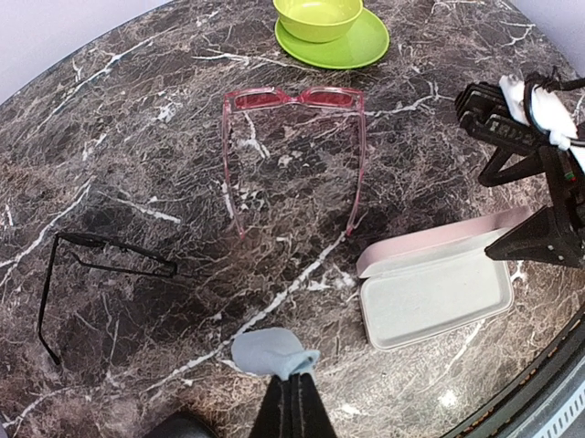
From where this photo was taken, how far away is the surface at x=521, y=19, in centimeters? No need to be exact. 41 centimeters
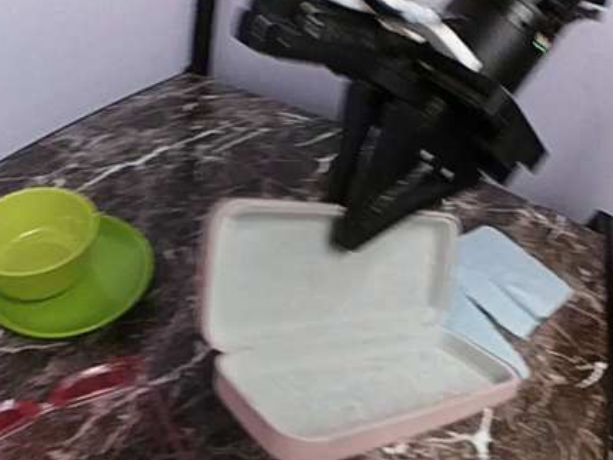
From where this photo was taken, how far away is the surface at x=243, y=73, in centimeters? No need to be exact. 85 centimeters
